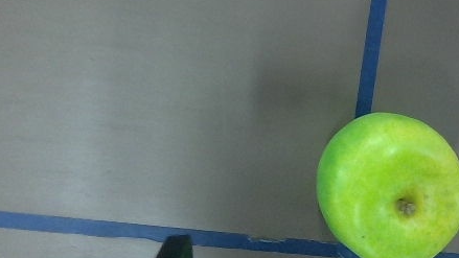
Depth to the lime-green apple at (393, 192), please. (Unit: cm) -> 24.1 cm.
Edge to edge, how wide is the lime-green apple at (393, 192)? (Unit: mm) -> 79 mm.
